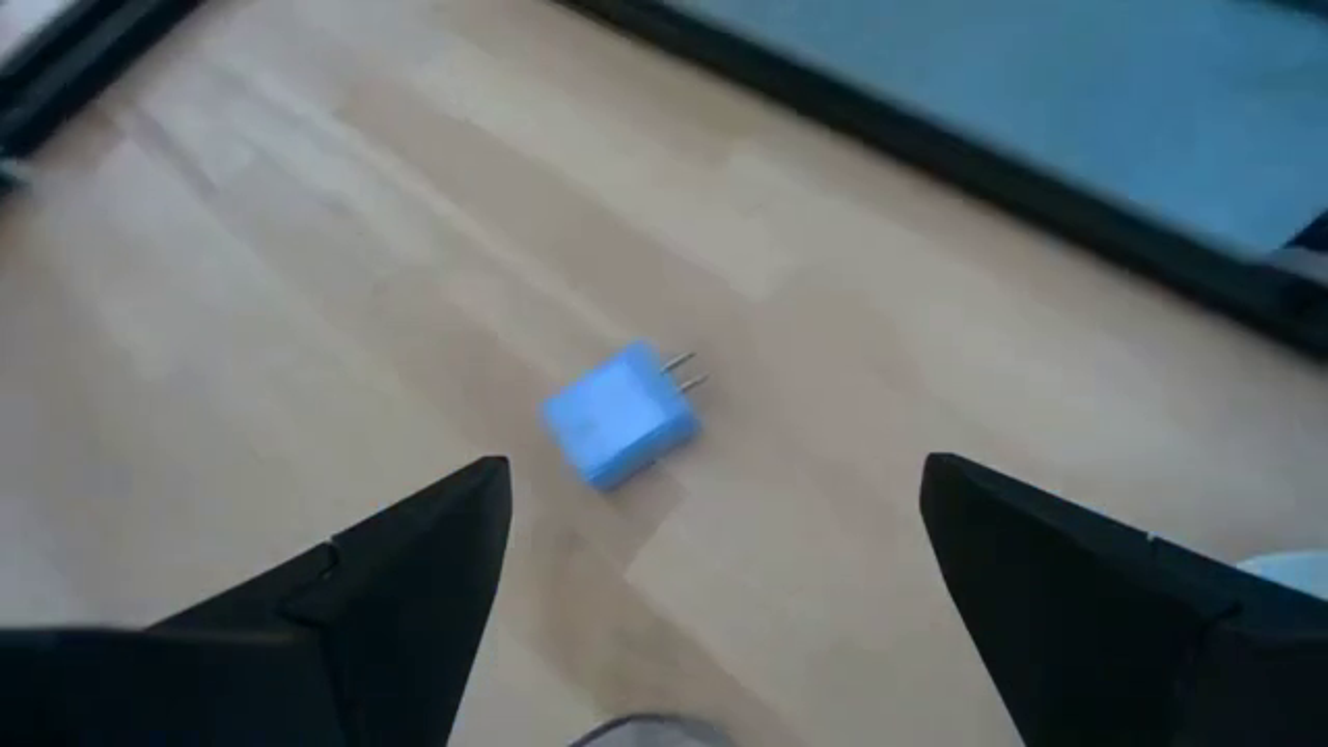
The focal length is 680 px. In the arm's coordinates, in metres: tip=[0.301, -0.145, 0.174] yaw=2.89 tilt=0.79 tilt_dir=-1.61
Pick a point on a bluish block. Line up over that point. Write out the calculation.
Bluish block: at (619, 416)
Where the gripper would land: (778, 591)
Error right in the picture ≈ -0.063 m
Error up in the picture ≈ 0.071 m
Picture right, in the arm's axes = (cos(yaw), sin(yaw)) = (cos(2.89), sin(2.89)) = (-0.969, 0.249)
Picture up, in the arm's axes = (-sin(yaw), cos(yaw)) = (-0.249, -0.969)
Move = error right × picture right + error up × picture up = -0.063 × (-0.969, 0.249) + 0.071 × (-0.249, -0.969) = (0.043, -0.084) m
Target = tip + move = (0.301, -0.145) + (0.043, -0.084) = (0.344, -0.229) m
Distance to move = √(0.043² + (-0.084)²) = 0.094 m
Already lined up (within 0.02 m)? 0.094 ≥ 0.02, so no
